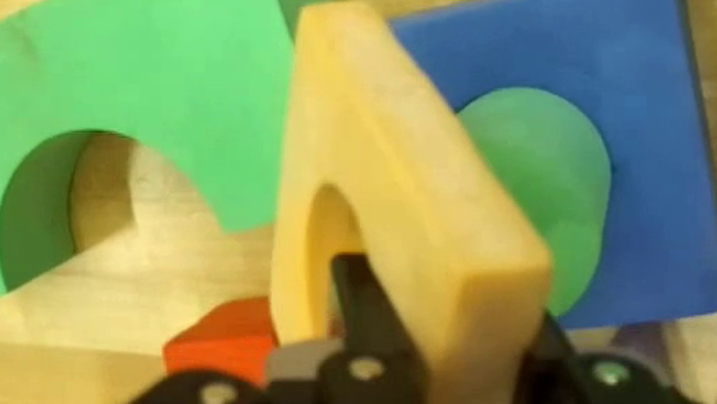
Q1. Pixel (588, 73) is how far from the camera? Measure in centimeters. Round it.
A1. roughly 22 centimeters

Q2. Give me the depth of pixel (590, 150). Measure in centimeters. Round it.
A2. roughly 22 centimeters

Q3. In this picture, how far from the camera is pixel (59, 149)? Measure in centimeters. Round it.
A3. roughly 29 centimeters

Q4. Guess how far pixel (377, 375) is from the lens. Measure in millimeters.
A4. roughly 126 millimeters

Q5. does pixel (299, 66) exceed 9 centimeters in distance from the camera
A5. yes

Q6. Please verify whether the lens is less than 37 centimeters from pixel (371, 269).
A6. yes

